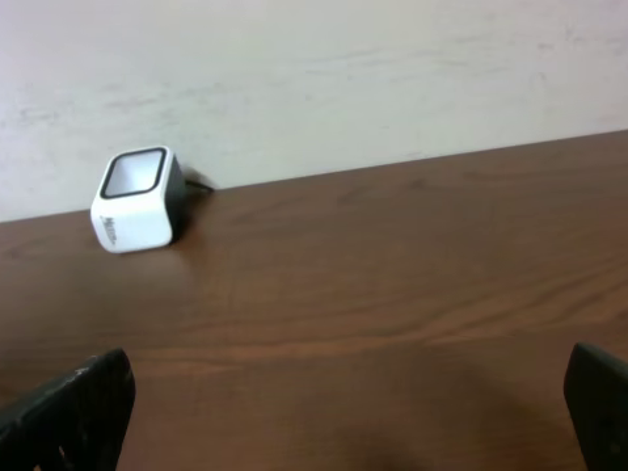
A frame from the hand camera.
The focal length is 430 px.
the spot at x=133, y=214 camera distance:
48.6 cm
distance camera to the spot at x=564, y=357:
27.0 cm
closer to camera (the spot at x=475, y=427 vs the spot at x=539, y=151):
the spot at x=475, y=427
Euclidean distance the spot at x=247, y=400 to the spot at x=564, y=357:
21.6 cm
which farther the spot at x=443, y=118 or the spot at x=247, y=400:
the spot at x=443, y=118
